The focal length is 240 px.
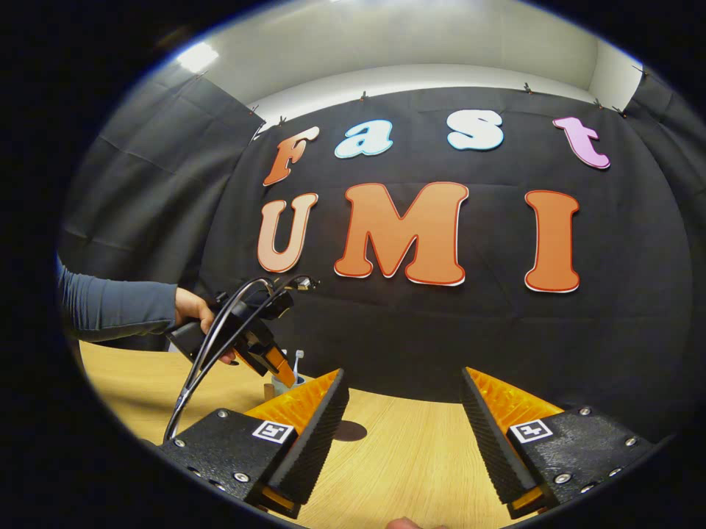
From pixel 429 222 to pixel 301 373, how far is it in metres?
0.698

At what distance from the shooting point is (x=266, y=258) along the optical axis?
35.07 inches

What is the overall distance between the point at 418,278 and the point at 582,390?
630 millimetres

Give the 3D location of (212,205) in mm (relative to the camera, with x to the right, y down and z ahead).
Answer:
(-753, -344, 1046)

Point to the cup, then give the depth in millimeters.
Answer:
[279, 387], 410 millimeters

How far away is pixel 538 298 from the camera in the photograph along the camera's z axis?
0.440 meters

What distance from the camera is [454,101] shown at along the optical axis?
2.197 feet

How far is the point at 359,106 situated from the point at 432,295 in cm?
104.8

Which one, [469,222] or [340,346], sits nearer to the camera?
[469,222]

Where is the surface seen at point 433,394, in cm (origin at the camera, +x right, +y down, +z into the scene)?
(20.5, 41.6, 53.9)

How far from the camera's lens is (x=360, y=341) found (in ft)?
2.141

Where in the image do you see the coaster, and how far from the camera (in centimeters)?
(350, 430), 38.6 centimeters

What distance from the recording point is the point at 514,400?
7.8 centimetres

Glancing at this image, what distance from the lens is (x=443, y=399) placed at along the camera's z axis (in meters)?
0.525

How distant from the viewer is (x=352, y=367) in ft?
2.152

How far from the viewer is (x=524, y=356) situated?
0.440 metres

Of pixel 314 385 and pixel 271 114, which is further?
pixel 271 114

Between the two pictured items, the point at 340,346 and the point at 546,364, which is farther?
the point at 340,346

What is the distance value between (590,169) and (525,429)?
2.702 feet
